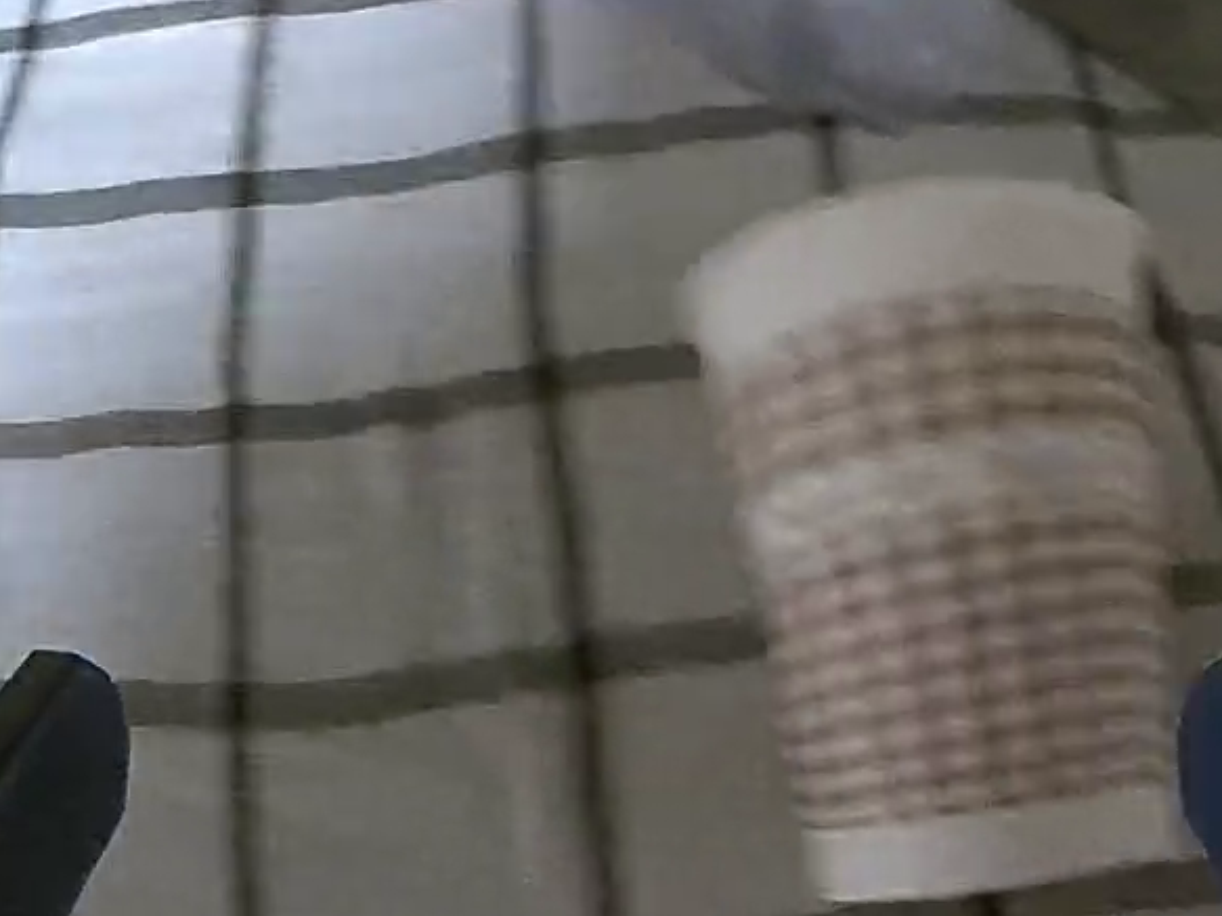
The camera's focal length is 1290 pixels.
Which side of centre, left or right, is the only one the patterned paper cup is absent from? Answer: left
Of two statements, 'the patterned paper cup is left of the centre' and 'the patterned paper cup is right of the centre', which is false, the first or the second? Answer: the first
